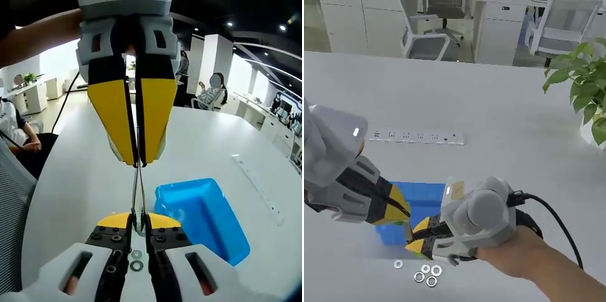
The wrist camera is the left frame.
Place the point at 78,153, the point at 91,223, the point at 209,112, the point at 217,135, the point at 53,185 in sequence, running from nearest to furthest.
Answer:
the point at 91,223 < the point at 53,185 < the point at 78,153 < the point at 217,135 < the point at 209,112

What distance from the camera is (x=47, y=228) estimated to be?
5.76 inches

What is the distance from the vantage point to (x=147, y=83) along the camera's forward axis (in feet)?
0.21

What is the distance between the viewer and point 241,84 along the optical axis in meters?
3.63

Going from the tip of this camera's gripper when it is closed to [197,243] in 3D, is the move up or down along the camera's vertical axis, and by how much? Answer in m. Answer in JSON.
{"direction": "down", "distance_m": 0.090}

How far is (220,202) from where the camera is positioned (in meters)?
0.21

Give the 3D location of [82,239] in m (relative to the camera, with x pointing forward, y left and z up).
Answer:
(0.155, 0.106, -0.141)

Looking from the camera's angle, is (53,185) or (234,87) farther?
(234,87)

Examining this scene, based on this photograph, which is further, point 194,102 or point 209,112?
point 194,102

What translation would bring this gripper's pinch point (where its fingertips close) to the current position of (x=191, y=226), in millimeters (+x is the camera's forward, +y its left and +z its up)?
(80, -82, -69)

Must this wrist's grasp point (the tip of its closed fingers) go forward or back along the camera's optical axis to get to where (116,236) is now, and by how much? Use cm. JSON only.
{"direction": "back", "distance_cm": 5.8}

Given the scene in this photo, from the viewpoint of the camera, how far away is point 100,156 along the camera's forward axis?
1.045 feet

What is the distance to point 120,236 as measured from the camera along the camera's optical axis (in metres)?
0.07

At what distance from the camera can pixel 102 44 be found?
6.4 centimetres

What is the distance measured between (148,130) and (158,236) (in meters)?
0.06

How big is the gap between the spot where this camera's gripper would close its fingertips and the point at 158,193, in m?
0.07

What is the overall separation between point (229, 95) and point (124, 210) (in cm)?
345.0

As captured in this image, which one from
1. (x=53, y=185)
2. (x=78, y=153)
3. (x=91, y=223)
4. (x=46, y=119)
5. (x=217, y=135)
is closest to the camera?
(x=91, y=223)

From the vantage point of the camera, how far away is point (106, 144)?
14.20 inches

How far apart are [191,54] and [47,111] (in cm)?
422.8

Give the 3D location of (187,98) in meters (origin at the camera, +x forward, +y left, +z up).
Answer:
(2.218, -0.666, 0.947)

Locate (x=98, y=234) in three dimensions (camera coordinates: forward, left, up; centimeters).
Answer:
(6.5, 3.1, -5.2)

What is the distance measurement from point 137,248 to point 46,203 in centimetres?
18.8

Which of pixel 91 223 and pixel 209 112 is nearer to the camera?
pixel 91 223

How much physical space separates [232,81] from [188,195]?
5.00 meters

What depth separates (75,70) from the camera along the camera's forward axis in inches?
120.14

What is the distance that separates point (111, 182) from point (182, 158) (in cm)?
19.9
